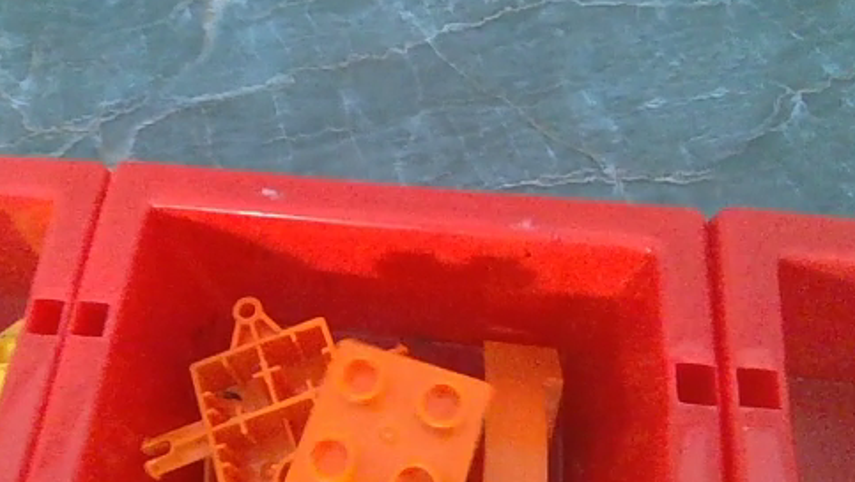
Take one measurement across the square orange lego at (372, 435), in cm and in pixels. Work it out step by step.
Actual size ≈ 3.1 cm
Edge pixels: (311, 414), (468, 468)
Size in pixels = √((468 - 311)² + (468 - 414)²) = 166 px
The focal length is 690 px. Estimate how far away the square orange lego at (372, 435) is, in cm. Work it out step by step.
Distance from the camera = focal length · actual size / size in pixels = 690 · 3.1 / 166 = 12.9 cm
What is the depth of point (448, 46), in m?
0.246
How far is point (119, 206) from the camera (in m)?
0.140
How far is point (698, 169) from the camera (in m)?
0.221
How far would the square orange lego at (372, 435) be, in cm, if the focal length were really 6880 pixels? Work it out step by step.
Distance from the camera = focal length · actual size / size in pixels = 6880 · 3.1 / 166 = 128.5 cm
